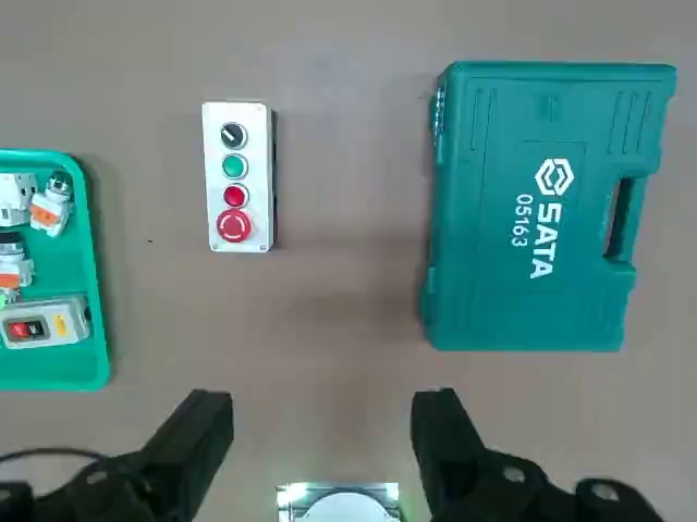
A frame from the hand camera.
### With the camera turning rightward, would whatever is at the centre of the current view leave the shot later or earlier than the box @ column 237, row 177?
later

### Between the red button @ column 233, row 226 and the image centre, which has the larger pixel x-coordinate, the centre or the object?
the centre

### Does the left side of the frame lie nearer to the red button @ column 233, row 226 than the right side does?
yes

